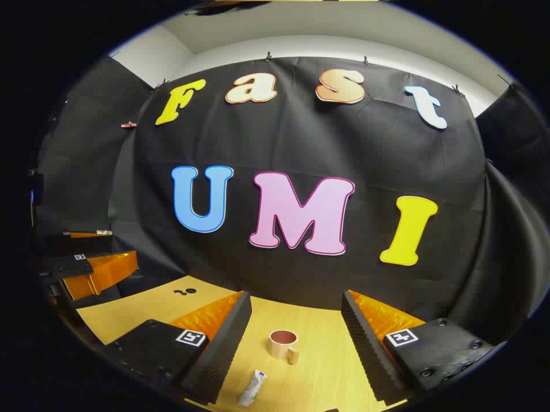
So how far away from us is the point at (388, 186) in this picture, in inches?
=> 21.2 in
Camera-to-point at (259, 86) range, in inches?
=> 24.7 in
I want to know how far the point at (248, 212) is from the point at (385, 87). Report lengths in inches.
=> 31.4 in
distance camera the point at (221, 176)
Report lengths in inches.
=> 27.0 in
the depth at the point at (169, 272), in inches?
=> 34.6 in
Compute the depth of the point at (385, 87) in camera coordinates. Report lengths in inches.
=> 19.2 in
